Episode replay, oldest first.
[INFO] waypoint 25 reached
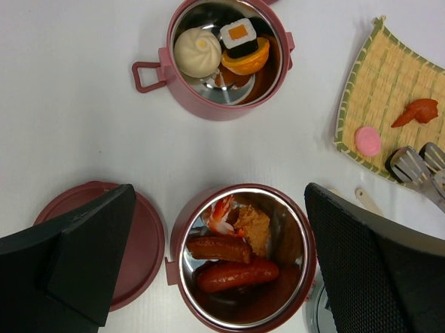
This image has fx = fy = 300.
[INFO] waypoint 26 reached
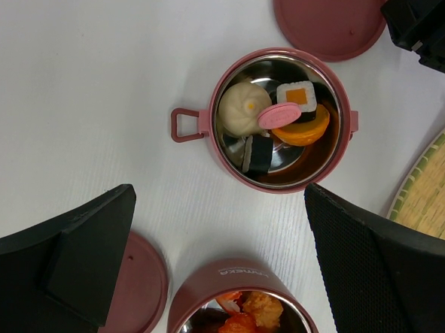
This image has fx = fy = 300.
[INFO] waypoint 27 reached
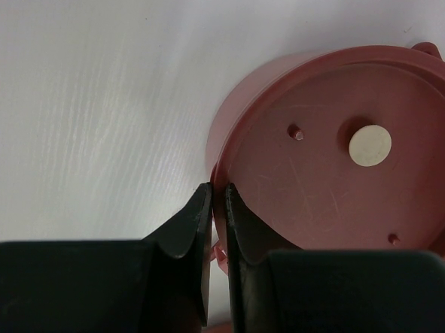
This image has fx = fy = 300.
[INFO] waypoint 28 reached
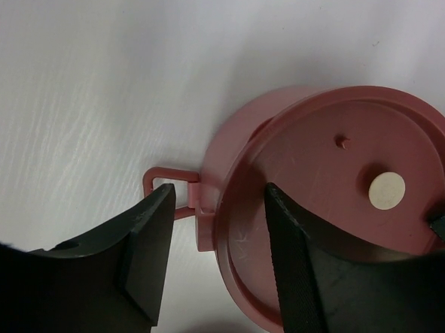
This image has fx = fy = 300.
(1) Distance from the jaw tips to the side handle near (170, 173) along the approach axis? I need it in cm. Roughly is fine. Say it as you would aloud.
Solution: Four centimetres
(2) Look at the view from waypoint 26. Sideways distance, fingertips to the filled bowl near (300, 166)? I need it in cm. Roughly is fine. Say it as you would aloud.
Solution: Right: nine centimetres
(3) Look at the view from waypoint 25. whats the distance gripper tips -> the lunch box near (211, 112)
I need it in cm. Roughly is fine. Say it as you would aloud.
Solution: Twenty-one centimetres
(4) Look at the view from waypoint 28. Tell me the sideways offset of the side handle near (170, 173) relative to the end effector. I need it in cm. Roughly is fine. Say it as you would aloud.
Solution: Left: three centimetres
